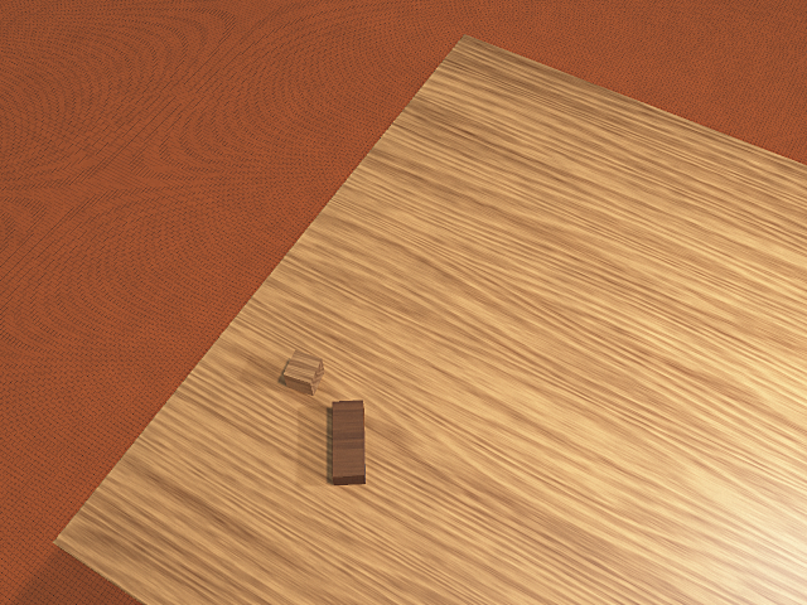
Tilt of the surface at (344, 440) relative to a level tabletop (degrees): 0
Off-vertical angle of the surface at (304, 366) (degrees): 90
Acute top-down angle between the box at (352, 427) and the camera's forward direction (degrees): 0
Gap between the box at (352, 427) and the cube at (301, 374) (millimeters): 37
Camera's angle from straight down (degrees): 32
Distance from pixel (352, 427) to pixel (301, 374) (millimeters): 100
